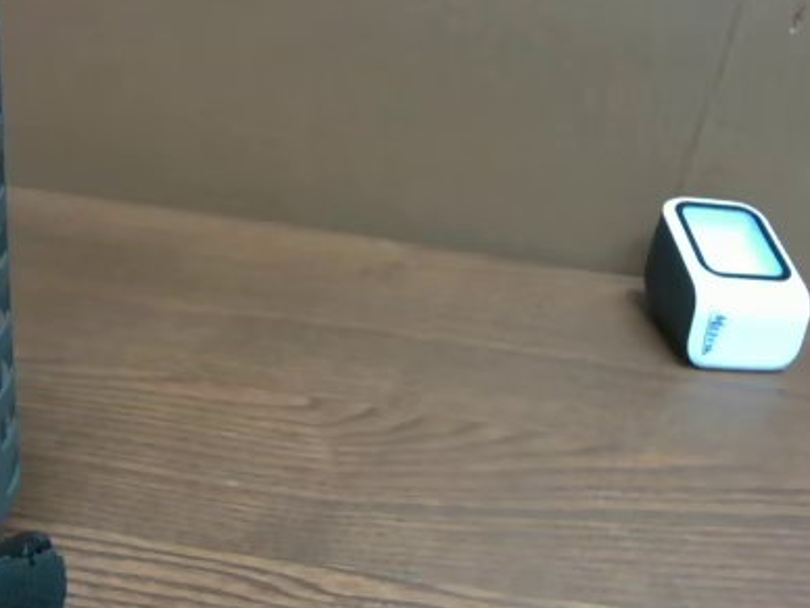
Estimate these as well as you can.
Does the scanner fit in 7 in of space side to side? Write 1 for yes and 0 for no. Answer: 1
